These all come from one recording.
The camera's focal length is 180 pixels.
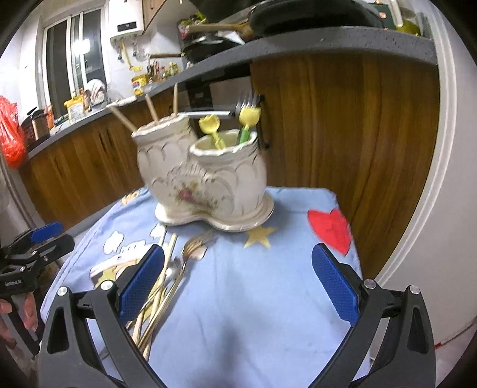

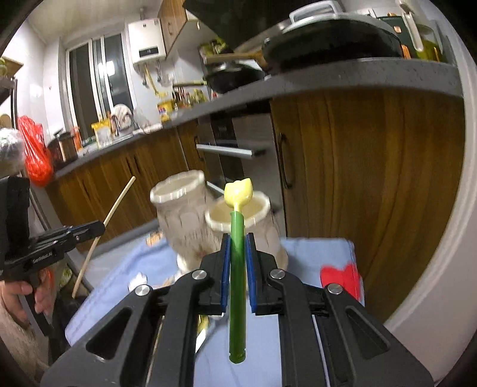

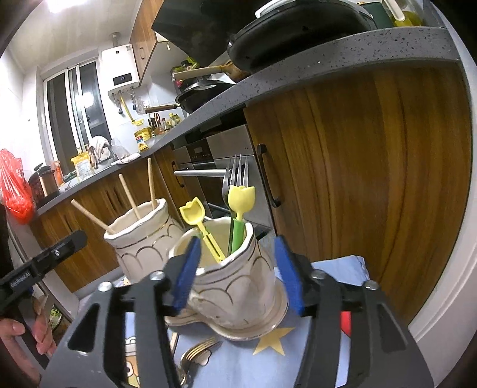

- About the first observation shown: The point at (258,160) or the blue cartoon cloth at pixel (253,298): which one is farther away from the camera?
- The point at (258,160).
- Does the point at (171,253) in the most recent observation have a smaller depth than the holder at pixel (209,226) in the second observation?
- Yes.
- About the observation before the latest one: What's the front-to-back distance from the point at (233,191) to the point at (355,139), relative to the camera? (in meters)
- 0.124 metres.
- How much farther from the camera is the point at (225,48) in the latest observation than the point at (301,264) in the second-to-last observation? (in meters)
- 0.623 metres.
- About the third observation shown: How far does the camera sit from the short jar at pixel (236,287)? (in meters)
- 0.128 metres.
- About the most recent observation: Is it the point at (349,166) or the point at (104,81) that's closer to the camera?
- The point at (349,166).
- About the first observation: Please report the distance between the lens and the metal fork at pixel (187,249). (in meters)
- 0.223 metres.
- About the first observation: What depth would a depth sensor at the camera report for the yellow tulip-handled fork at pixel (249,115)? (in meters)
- 0.212 metres.
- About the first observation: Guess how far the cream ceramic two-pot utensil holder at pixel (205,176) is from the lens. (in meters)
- 0.197 metres.
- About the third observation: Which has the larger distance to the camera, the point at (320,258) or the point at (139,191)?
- The point at (139,191).
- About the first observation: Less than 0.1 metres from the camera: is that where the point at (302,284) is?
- No.
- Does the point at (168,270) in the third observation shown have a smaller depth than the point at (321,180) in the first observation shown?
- Yes.
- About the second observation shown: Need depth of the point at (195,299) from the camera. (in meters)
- 0.063 metres.
